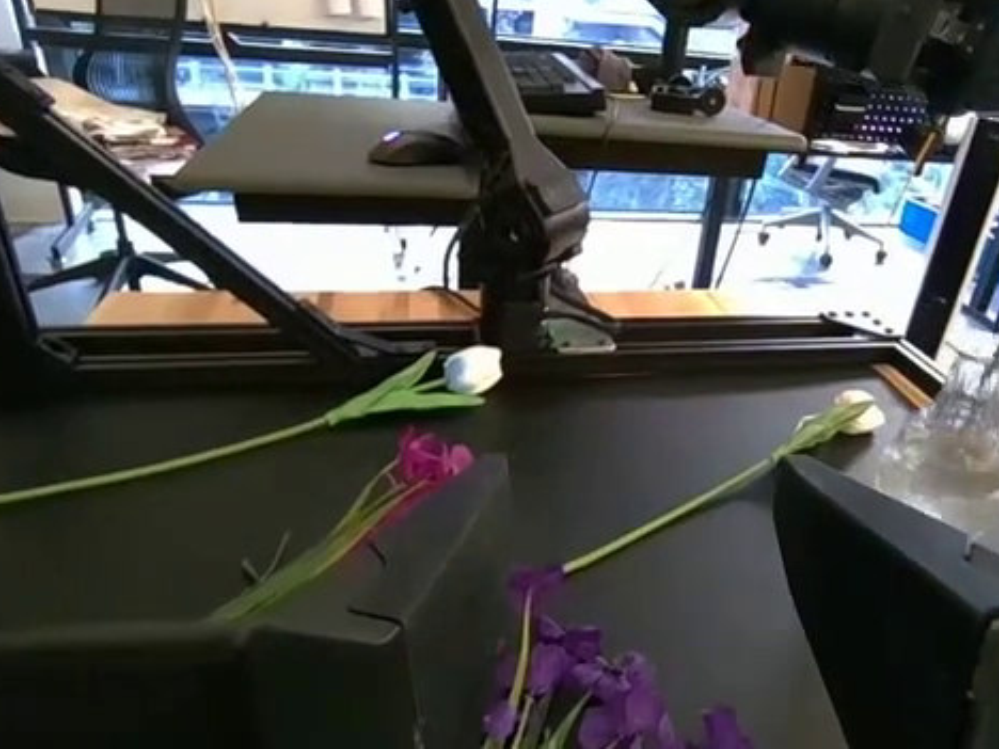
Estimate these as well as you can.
What advance is still needed to bring the fingertips level with the purple blooms near (x=632, y=700)? Report lengths in meters.
0.137 m
I'm the arm. In my wrist camera, how far is the purple blooms near (x=632, y=700) above or below where I'm pointing? Report lengths in meters.
down: 0.189 m
